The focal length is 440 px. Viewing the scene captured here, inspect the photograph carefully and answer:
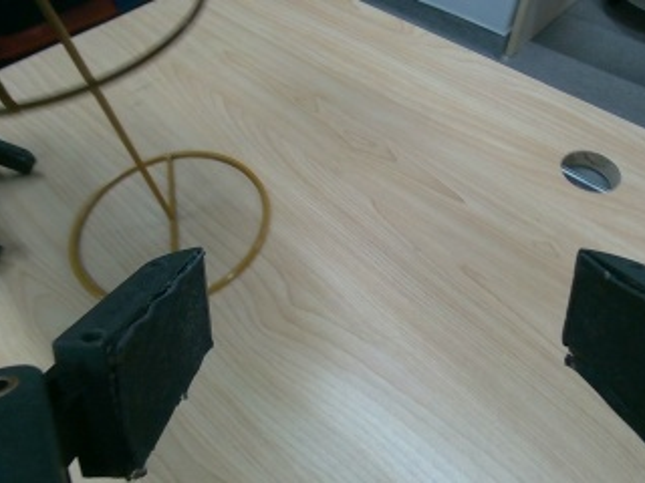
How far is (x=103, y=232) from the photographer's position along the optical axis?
0.361m

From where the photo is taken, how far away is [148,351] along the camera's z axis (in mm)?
71

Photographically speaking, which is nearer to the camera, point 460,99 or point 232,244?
point 232,244

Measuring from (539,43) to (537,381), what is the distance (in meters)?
1.567

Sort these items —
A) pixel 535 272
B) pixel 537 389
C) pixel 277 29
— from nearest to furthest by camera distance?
pixel 537 389
pixel 535 272
pixel 277 29

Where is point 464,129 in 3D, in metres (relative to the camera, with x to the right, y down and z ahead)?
(0.134, -0.105, 0.403)

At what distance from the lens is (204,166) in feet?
1.301

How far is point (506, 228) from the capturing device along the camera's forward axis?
33.7cm

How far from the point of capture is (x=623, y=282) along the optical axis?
74 mm

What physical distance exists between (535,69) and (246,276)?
4.726 feet

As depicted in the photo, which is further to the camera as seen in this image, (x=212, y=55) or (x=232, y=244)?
(x=212, y=55)

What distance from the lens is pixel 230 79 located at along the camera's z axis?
468 mm

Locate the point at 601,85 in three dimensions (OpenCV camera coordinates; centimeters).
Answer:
(88.7, -49.7, 133.2)

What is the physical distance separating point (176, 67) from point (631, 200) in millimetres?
465

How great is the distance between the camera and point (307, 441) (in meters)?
0.260

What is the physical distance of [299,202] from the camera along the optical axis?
36.6 centimetres

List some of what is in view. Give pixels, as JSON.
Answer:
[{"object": "base ring", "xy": [172, 214]}]

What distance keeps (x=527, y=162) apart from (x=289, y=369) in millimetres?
269
